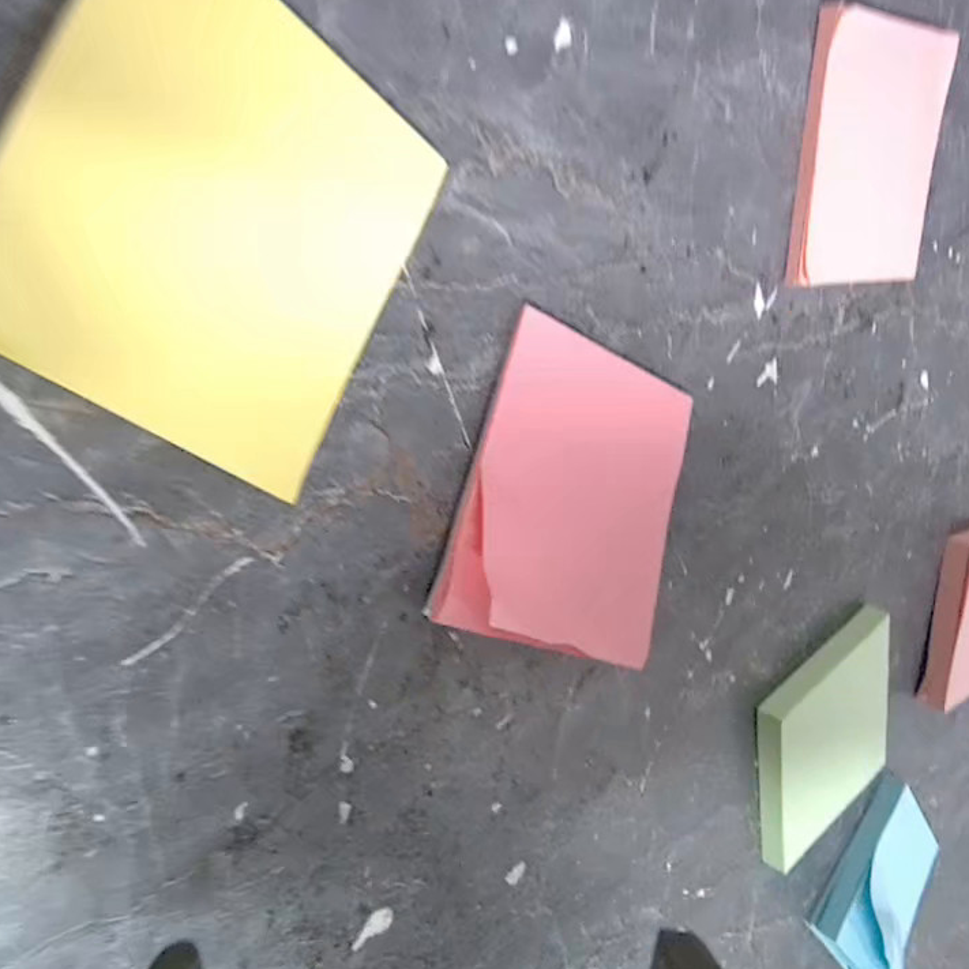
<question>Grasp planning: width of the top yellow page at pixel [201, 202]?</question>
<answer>8cm.</answer>
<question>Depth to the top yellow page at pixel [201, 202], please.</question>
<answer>17cm.</answer>
